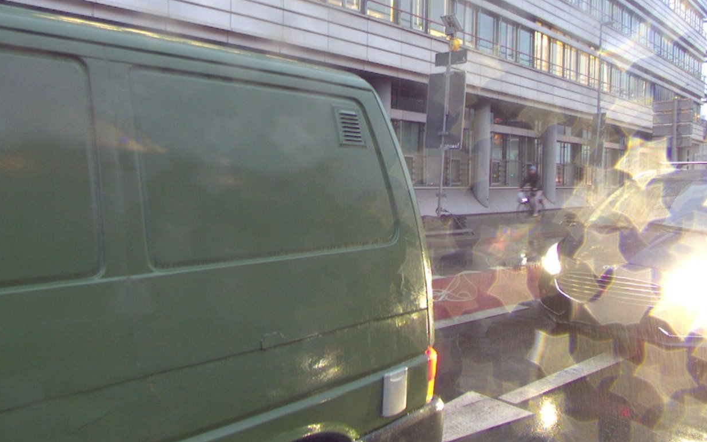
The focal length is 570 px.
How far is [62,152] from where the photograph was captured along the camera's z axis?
1.18 metres

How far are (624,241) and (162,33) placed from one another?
5.07 meters

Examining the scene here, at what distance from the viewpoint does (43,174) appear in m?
1.24

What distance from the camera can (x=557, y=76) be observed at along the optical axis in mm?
24341

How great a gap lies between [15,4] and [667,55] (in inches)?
1614

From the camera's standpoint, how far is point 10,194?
1.20 meters

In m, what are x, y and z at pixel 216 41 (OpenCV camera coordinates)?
(-0.43, -0.54, 1.72)

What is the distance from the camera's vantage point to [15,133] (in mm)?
1126

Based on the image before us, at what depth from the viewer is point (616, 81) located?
2973cm

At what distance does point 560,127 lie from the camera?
2582 cm

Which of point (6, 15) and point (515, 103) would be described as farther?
point (515, 103)

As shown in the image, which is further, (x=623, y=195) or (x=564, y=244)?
(x=623, y=195)

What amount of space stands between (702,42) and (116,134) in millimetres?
49914

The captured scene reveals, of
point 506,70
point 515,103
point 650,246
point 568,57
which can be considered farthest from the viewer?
point 568,57

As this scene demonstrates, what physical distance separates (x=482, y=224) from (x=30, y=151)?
58.1ft

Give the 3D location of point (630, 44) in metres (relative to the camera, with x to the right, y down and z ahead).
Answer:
(14.62, -9.03, 30.51)

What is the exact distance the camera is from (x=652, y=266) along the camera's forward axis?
198 inches

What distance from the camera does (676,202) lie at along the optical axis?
707 centimetres

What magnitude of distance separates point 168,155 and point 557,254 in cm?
517

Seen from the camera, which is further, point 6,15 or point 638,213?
point 638,213

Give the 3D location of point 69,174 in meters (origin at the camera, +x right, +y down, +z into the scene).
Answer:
(-0.67, -0.11, 1.29)

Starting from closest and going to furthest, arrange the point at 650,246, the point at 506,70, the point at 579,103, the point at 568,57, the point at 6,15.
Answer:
the point at 6,15 → the point at 650,246 → the point at 506,70 → the point at 579,103 → the point at 568,57

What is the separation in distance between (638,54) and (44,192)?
35.8 meters
